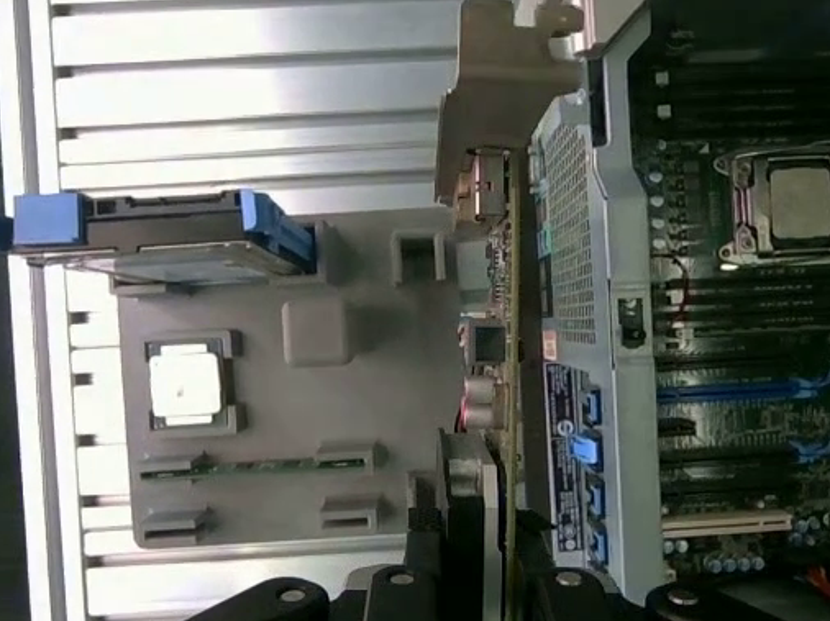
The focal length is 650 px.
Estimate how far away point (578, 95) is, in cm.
27.4
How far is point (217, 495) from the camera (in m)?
0.418
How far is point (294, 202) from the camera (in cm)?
42.4
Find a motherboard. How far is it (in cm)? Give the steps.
Location: (809, 184)
Edges: (800, 64), (812, 549)
Apparent size = sqrt((812 - 800)**2 + (549 - 64)**2) = 485 px
Actual size ~ 30.6 cm
Distance = focal length * actual size / apparent size = 650 * 30.6 / 485 = 41.0 cm
